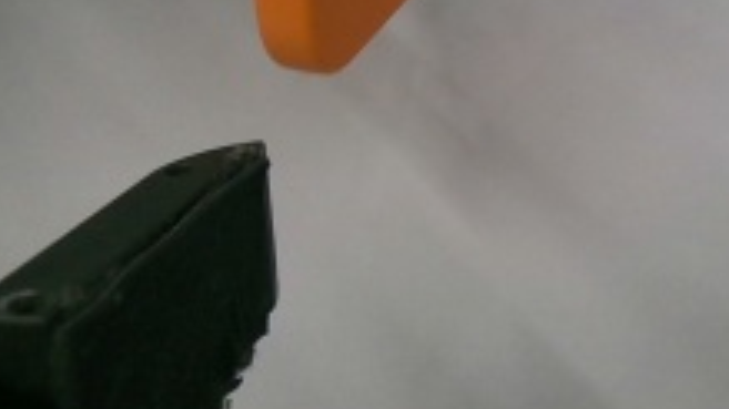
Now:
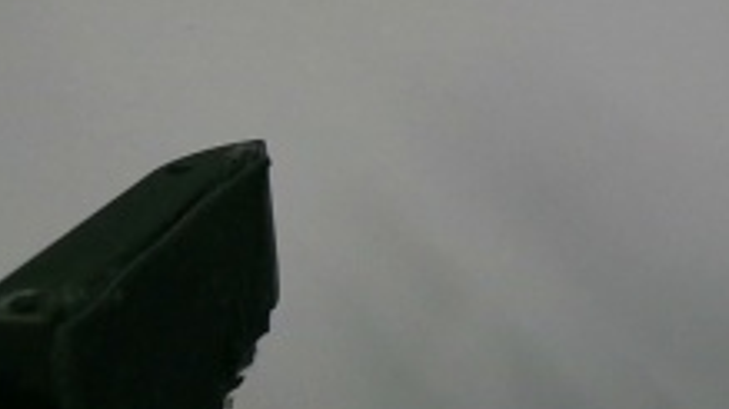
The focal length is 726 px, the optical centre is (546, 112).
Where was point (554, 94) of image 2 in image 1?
[620, 269]
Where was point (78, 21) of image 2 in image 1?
[95, 157]
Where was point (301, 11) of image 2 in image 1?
[338, 151]
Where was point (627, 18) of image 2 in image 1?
[695, 169]
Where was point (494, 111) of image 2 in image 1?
[555, 290]
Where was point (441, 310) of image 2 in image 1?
out of view
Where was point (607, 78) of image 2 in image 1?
[677, 249]
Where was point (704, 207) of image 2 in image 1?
out of view
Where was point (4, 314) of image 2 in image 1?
on the gripper
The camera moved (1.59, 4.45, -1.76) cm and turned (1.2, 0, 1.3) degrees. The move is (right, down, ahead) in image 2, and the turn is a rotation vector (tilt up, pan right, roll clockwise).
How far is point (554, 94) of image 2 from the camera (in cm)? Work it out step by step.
In image 1: (620, 269)
Lens distortion: small
Corrected for the turn = (620, 269) rotated by (-1.2, 0, -1.3) degrees = (624, 283)
Disparity in y = 283 - 94 = 189 px
Pixels from centre = 283 - 112 = 171 px
Depth = (focal length * move down - pixels from centre * move ahead) / disparity = (726 * 4.45 - 171 * (-1.76)) / 189 = (3230.7 - (-300.96)) / 189 = 3531.66 / 189 = 18.7 cm
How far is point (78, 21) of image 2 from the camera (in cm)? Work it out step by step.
In image 1: (95, 157)
Lens distortion: small
Corrected for the turn = (95, 157) rotated by (-1.2, 0, -1.3) degrees = (96, 183)
Disparity in y = 183 - 21 = 162 px
Pixels from centre = 183 - 112 = 71 px
Depth = (focal length * move down - pixels from centre * move ahead) / disparity = (726 * 4.45 - 71 * (-1.76)) / 162 = (3230.7 - (-124.96)) / 162 = 3355.66 / 162 = 20.7 cm
